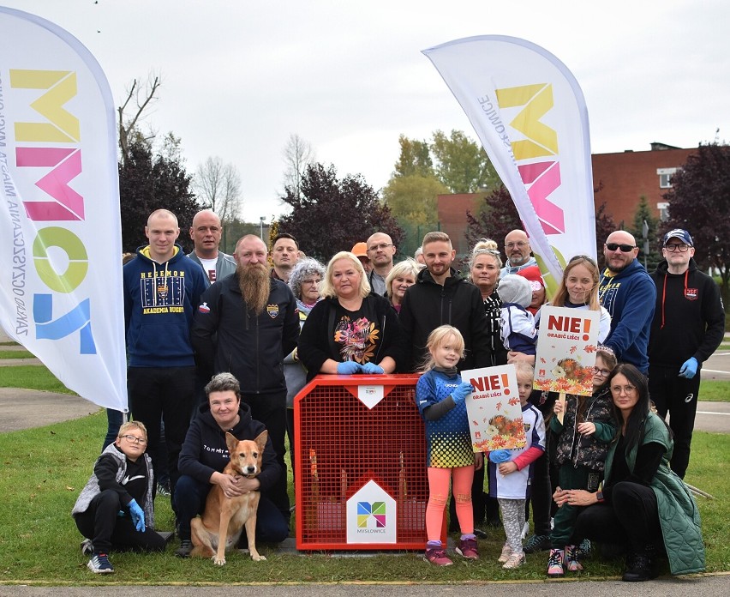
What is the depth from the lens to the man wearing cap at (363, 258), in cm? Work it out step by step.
Opposite edges: (360, 242), (367, 272)
Physical span across the view ≈ 29.9 cm
Span in pixels = √((367 − 360)² + (272 − 242)²) = 31 px
Focal length ≈ 860 px
Distance from the camera = focal length × physical span ÷ span in pixels = 860 × 29.9 ÷ 31 = 829.5 cm
